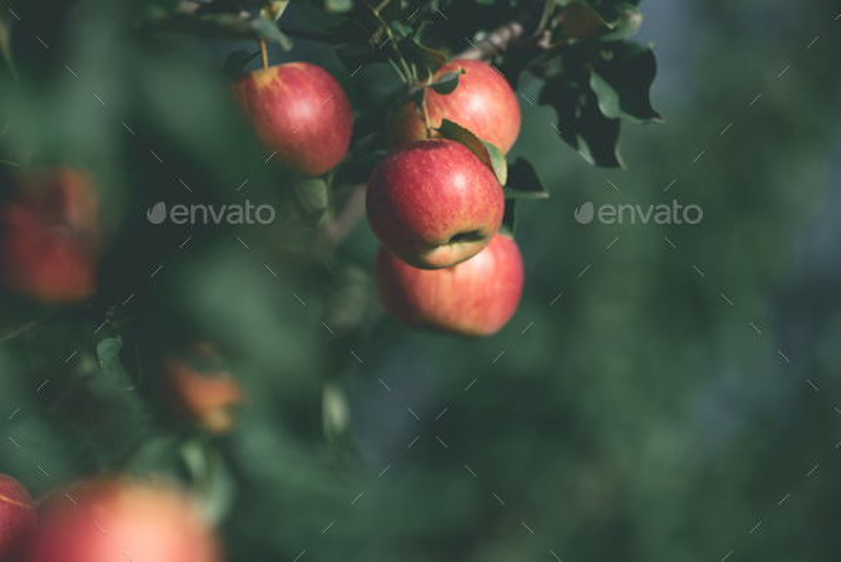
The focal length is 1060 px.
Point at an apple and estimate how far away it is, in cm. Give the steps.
Position in the image: (455, 291)
Edges: (379, 297), (522, 285)
Apparent size = sqrt((522 - 379)^2 + (297 - 285)^2) = 144 px
Real size: about 8.7 cm
Depth = focal length * real size / apparent size = 1060 * 8.7 / 144 = 64.0 cm
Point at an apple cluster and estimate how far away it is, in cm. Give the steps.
Position in the image: (446, 208)
Edges: (441, 331), (455, 60)
Apparent size = sqrt((455 - 441)^2 + (331 - 60)^2) = 271 px
Real size: about 14.2 cm
Depth = focal length * real size / apparent size = 1060 * 14.2 / 271 = 55.5 cm
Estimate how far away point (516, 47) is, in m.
0.596
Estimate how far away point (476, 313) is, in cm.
65.6
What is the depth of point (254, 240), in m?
0.308
